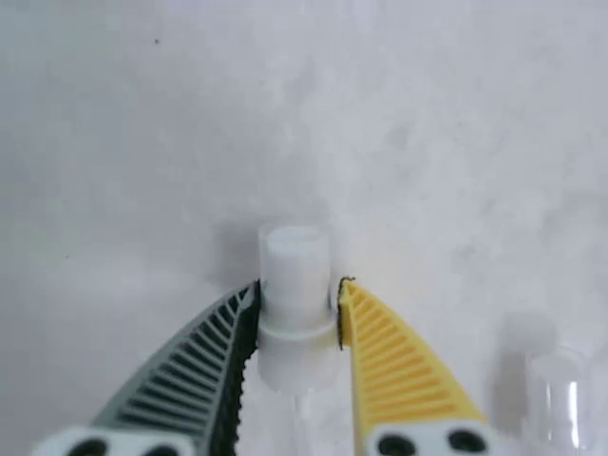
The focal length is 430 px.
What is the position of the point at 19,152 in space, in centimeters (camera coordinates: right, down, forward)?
(-8.2, -2.2, 12.3)

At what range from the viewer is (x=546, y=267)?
12.9 centimetres

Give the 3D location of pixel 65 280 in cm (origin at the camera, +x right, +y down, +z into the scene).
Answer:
(-7.5, 1.6, 13.5)

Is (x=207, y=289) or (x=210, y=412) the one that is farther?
(x=207, y=289)

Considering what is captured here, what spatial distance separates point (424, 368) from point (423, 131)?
0.062 m

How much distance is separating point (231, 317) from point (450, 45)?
0.090 metres

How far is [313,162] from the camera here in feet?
0.397

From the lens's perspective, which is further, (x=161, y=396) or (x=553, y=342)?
(x=553, y=342)

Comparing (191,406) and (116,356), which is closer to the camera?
(191,406)

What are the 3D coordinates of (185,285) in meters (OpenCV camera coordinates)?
(-0.037, 0.018, 0.134)

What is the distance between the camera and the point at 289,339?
11.4cm

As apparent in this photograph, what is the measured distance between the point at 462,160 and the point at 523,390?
0.082m

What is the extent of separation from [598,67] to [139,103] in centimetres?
12.2

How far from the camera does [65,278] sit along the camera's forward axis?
135 mm

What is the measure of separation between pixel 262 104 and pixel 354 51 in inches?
1.09

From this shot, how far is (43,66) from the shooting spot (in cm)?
11.6

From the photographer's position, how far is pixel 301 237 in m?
0.115

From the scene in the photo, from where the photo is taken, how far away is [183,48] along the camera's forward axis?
11.3 centimetres

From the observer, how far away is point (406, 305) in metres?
0.134

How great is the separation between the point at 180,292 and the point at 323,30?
87 millimetres

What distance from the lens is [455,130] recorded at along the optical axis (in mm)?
117
